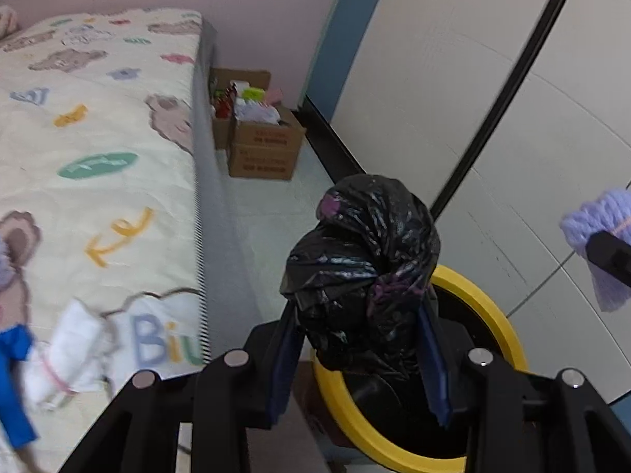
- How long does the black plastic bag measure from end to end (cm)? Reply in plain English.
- I make the black plastic bag about 6.7 centimeters.
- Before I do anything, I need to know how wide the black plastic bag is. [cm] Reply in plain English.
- I'd estimate 4.5 centimeters.
